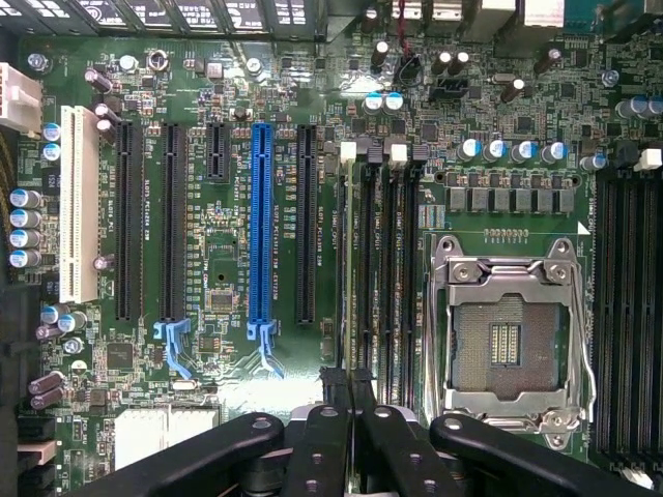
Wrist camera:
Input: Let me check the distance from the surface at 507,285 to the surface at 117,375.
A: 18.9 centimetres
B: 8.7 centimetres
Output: A
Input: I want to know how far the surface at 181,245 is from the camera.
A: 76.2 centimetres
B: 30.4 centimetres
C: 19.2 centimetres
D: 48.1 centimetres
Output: C
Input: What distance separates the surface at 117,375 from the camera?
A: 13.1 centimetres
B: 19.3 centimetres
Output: B
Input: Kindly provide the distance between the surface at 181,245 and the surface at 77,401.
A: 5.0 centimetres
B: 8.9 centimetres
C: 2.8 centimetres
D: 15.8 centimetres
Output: B
